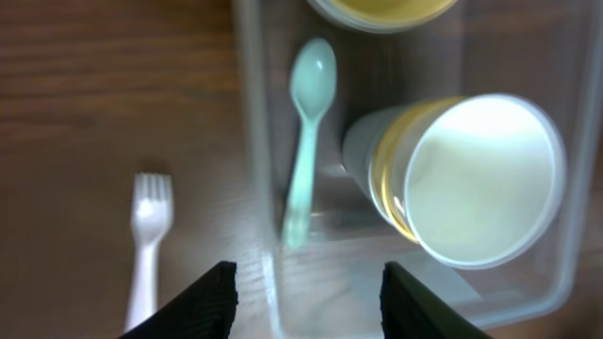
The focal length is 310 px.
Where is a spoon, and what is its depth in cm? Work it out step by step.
Pixel: (313, 85)
Opposite edges: (289, 247), (319, 38)
Span in pixels = sqrt((319 - 289)^2 + (247 - 38)^2) = 211 px
Real span: about 16.7 cm
Distance = focal length * real span / span in pixels = 310 * 16.7 / 211 = 24.5 cm
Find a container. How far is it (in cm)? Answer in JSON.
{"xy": [518, 47], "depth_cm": 25.4}
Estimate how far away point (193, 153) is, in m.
0.232
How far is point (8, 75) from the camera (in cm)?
20.2
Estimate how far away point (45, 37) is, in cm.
20.1
